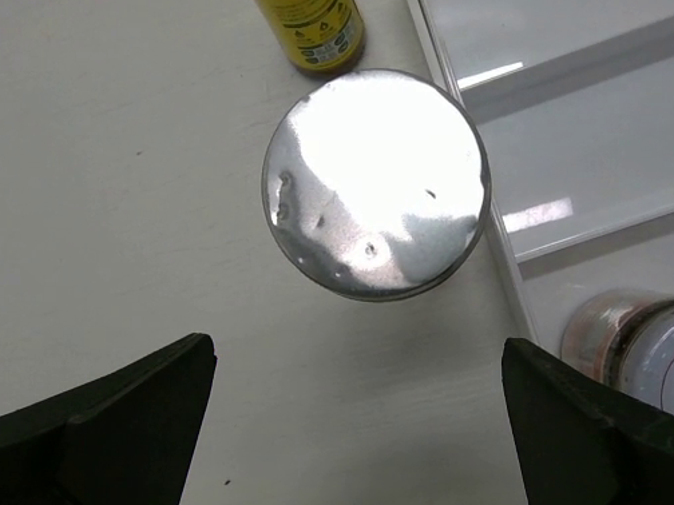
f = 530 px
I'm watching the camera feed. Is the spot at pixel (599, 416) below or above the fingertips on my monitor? below
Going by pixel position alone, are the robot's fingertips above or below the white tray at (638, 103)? below
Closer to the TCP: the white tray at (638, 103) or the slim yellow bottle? slim yellow bottle
